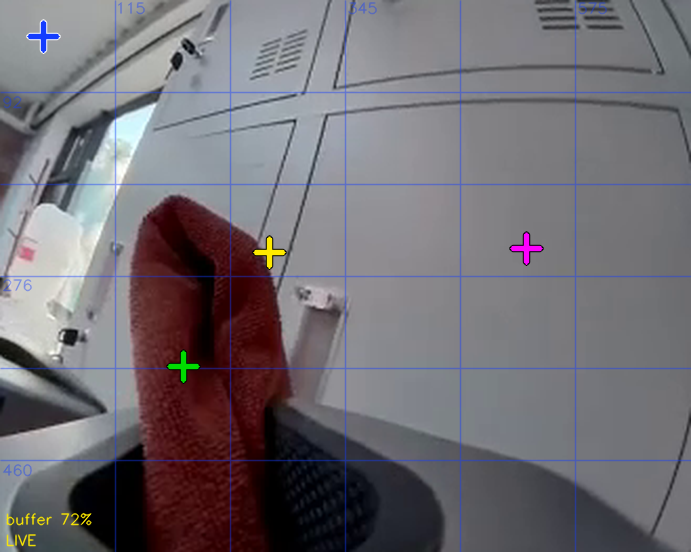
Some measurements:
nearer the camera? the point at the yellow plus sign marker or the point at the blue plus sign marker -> the point at the yellow plus sign marker
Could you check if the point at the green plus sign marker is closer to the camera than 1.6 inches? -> no
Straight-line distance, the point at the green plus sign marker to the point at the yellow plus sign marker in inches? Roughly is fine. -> 7 inches
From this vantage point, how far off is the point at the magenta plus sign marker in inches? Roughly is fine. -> 7 inches
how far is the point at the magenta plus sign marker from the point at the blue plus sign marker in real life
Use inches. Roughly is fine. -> 145 inches
